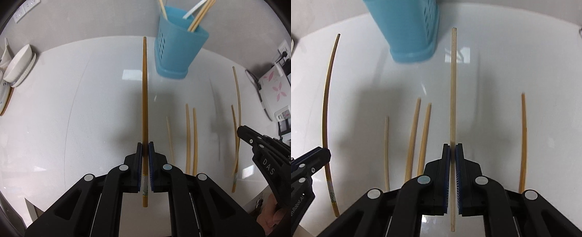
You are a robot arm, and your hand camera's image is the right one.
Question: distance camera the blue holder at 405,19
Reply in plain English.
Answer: 16.8 centimetres.

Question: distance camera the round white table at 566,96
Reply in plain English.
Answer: 20.8 centimetres.

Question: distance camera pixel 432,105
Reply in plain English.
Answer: 23.4 centimetres.

